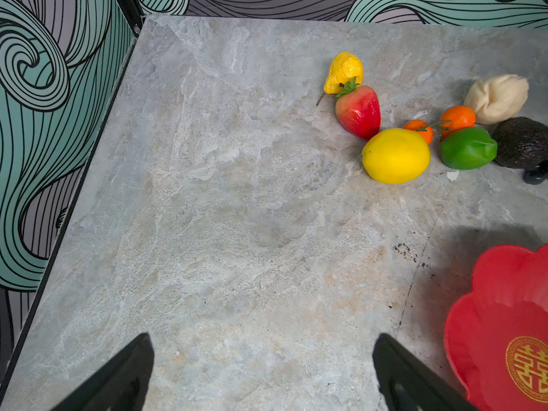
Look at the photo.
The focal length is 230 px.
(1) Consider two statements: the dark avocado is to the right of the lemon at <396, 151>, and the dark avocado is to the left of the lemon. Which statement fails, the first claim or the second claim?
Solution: The second claim
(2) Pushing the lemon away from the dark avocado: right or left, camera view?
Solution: Left
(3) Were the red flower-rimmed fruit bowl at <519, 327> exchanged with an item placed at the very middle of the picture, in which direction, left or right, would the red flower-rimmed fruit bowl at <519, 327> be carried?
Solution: Left
